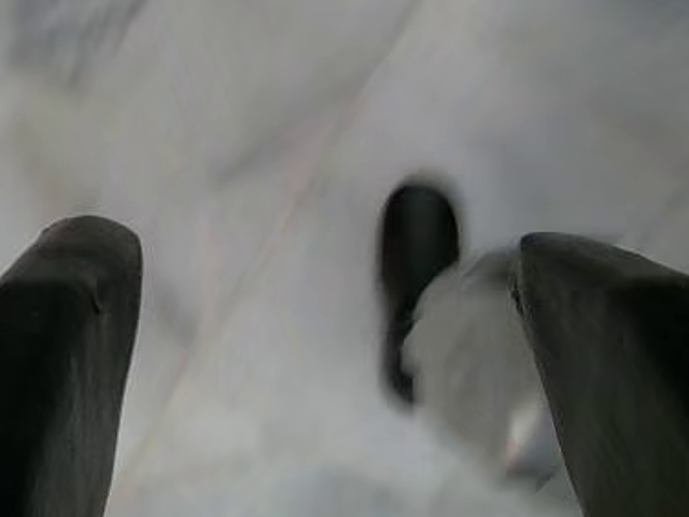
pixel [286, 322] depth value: 624 millimeters
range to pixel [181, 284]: 633 millimeters
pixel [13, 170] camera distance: 629 millimeters
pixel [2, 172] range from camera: 630 millimeters
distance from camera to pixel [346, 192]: 616 millimeters
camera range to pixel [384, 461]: 638 millimeters
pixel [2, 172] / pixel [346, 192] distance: 307 millimeters
